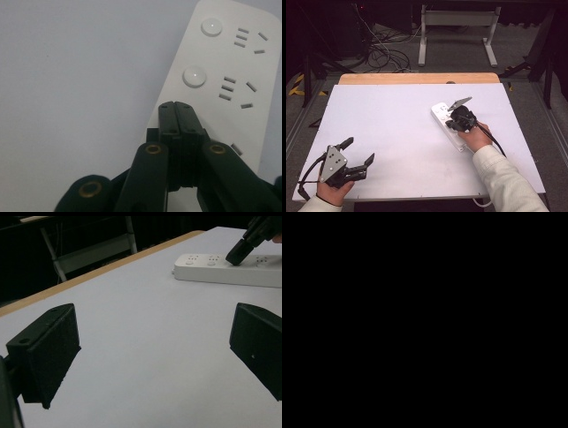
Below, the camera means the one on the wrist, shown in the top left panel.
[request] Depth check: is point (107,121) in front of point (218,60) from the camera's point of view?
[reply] No.
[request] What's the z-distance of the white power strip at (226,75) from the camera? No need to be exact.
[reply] Around 12 centimeters.
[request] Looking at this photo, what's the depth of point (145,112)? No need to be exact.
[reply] Around 15 centimeters.
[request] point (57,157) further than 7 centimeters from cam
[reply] Yes.
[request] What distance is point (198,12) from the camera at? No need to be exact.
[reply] Around 13 centimeters.
